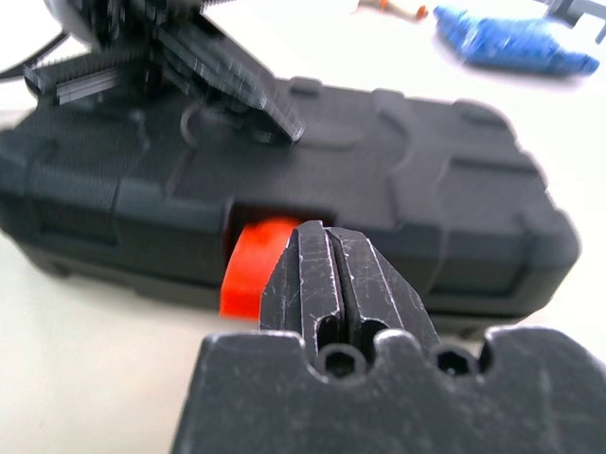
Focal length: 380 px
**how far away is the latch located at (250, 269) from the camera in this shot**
4.4 inches

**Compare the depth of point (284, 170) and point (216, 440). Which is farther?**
point (284, 170)

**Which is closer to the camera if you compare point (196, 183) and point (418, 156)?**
point (196, 183)

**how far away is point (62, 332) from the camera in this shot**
6.0 inches

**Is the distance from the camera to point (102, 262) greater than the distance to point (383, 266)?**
yes

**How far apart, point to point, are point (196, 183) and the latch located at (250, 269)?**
1.6 inches

